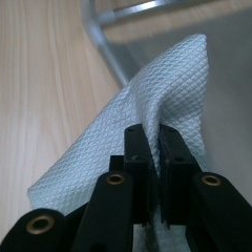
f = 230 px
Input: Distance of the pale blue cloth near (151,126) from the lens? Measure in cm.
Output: It's about 9.4 centimetres away.
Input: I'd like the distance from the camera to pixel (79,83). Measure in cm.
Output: 17.3 centimetres, roughly.
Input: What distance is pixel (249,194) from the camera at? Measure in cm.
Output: Around 14.4 centimetres.
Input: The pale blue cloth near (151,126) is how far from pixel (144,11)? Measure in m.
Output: Estimated: 0.166 metres.
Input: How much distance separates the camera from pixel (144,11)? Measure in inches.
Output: 8.6 inches, roughly.
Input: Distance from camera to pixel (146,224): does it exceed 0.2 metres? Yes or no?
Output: No
